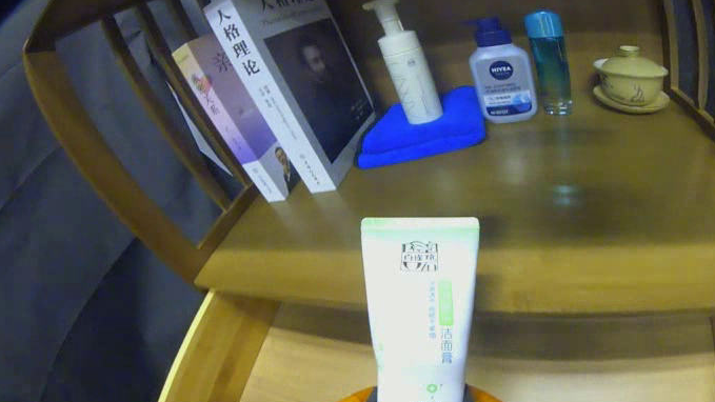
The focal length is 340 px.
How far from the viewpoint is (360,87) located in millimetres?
430

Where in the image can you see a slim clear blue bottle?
(550, 63)

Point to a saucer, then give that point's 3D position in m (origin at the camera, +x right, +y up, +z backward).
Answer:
[648,108], at (0.293, 0.132, -0.258)

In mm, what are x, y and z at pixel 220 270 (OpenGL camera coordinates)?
(-147, -77, -338)

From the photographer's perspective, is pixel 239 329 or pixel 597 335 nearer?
pixel 597 335

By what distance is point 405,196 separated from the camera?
310 mm

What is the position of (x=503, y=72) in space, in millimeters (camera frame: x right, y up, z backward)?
(136, 155, -303)

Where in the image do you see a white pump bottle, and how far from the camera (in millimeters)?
(405, 66), 353 millimeters

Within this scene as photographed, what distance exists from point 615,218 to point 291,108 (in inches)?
11.55

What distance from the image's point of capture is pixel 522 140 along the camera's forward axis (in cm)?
31.6

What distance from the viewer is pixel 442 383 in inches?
3.93

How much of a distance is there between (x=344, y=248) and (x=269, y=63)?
0.679 feet

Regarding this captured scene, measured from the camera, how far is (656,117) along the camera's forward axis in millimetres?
264

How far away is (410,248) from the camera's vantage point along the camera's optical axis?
0.105 m

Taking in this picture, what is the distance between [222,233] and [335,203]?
15.1 cm

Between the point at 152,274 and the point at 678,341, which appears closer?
the point at 678,341

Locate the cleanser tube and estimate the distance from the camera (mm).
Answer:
[418,345], 103 mm

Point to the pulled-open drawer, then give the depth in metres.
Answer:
(218, 366), 0.319 metres

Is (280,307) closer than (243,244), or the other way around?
(243,244)

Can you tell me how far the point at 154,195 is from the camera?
771mm

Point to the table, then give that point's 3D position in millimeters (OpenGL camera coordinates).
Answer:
(587, 209), at (162, -2, -207)

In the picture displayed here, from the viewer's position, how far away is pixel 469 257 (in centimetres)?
10.1

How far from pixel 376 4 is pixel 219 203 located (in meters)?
0.310
